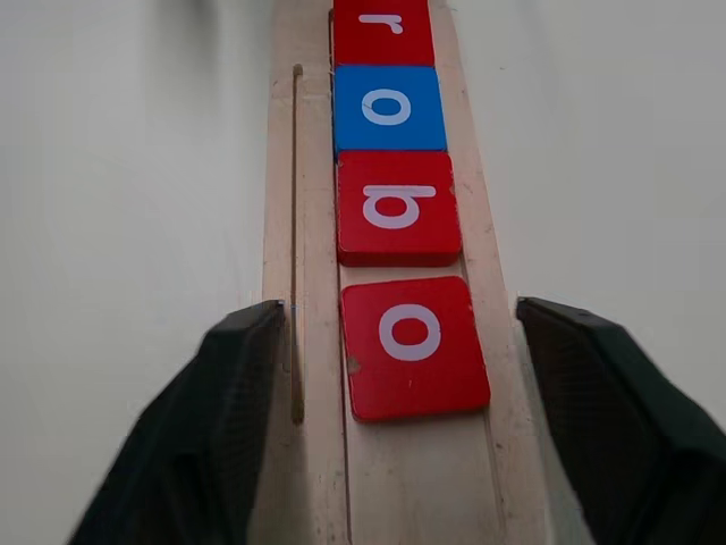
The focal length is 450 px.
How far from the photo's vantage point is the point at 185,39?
0.520 ft

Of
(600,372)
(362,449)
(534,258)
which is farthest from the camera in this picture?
(534,258)

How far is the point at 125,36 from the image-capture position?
159mm

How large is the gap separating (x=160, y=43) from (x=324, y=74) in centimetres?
6.4

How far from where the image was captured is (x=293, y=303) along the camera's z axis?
0.371ft

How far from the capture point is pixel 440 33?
0.509 feet

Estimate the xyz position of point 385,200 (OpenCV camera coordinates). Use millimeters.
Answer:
(7, -19, 115)

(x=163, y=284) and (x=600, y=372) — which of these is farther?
(x=163, y=284)

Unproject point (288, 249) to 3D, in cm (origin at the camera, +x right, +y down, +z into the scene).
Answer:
(-1.8, -0.6, 11.9)

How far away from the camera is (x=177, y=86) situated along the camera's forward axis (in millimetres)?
151

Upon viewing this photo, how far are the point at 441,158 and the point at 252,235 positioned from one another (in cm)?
5.8

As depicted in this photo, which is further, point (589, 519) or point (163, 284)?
point (163, 284)

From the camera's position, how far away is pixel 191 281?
0.13 m

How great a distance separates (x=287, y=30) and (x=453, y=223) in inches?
3.62

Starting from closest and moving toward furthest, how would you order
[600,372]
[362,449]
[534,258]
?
[600,372], [362,449], [534,258]

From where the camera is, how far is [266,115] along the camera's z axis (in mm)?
147

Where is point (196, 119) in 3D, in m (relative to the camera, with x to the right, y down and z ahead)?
(-0.052, -0.050, 0.146)

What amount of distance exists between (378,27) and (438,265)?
0.08 m

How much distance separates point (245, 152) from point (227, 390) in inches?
3.72

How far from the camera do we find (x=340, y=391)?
104 millimetres

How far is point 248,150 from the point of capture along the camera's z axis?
14.2 cm

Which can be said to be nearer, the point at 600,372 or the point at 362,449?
the point at 600,372

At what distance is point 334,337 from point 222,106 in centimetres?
9.0
